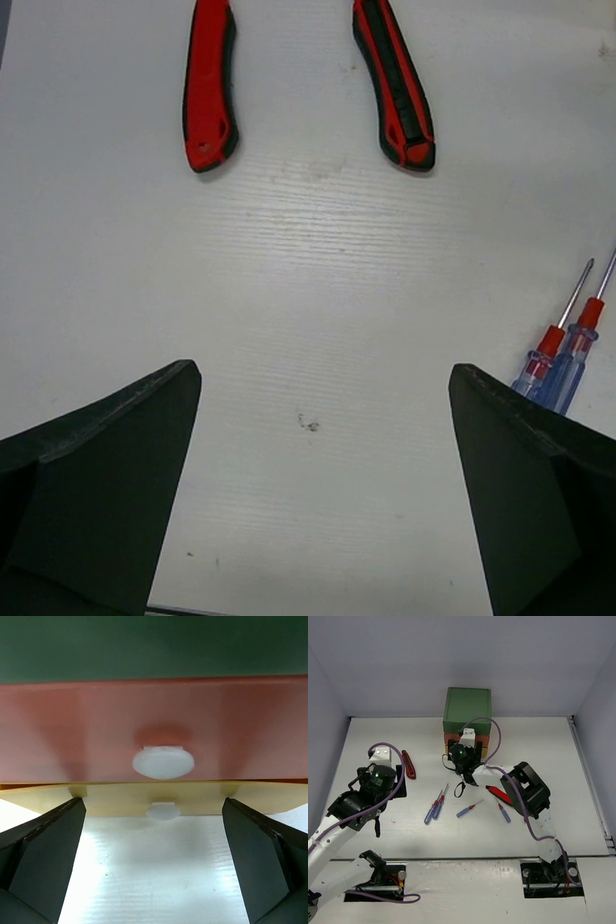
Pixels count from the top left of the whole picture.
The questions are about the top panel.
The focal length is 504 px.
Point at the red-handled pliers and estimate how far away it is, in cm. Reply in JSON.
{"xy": [209, 90], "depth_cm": 37.0}
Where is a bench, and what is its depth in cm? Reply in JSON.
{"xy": [321, 283], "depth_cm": 37.0}
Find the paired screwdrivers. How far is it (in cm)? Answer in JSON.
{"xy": [565, 360], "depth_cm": 34.2}
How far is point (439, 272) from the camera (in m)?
0.366
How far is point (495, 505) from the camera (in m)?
0.107
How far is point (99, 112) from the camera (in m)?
0.395
